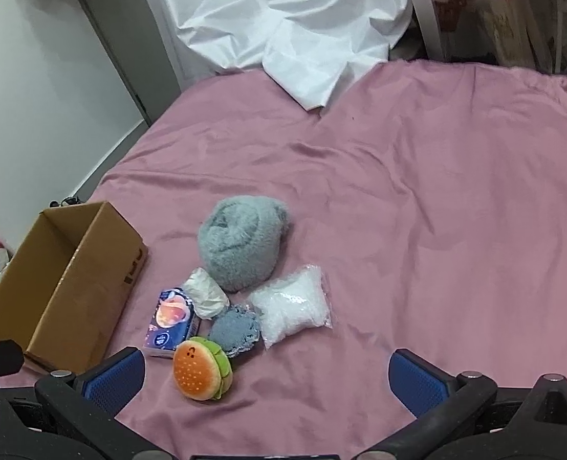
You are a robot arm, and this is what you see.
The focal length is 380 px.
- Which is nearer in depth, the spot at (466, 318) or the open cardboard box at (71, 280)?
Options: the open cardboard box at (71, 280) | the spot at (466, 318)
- the spot at (466, 318)
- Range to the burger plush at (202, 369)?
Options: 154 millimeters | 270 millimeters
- 270 millimeters
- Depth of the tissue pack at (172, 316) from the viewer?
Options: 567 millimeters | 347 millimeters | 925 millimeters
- 347 millimeters
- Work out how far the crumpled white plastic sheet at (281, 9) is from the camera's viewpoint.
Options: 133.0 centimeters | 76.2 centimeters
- 76.2 centimeters
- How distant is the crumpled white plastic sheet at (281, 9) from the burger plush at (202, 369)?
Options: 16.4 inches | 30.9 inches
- 30.9 inches
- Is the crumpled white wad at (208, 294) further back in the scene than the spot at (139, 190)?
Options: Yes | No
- No
